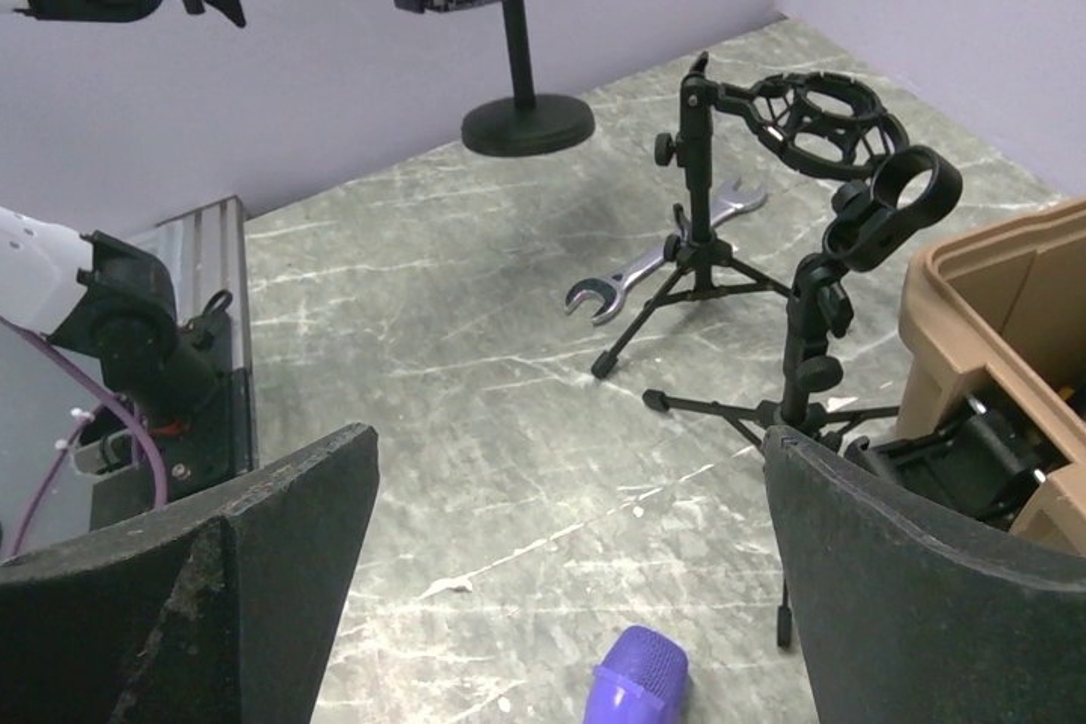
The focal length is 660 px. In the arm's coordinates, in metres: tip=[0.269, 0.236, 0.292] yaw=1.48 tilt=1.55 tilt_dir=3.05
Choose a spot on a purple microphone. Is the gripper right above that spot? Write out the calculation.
Purple microphone: at (640, 674)
Where the gripper would land: (651, 689)
Gap right in the picture ≈ -0.006 m
Gap up in the picture ≈ 0.007 m
Picture right, in the arm's axes = (cos(yaw), sin(yaw)) = (cos(1.48), sin(1.48)) = (0.091, 0.996)
Picture up, in the arm's axes = (-sin(yaw), cos(yaw)) = (-0.996, 0.091)
Move = gap right × picture right + gap up × picture up = -0.006 × (0.091, 0.996) + 0.007 × (-0.996, 0.091) = (-0.008, -0.005) m
Target = tip + move = (0.269, 0.236) + (-0.008, -0.005) = (0.261, 0.231) m
Length of the move = √((-0.008)² + (-0.005)²) = 0.009 m
Lined up (within 0.02 m)? 0.009 < 0.02, so yes
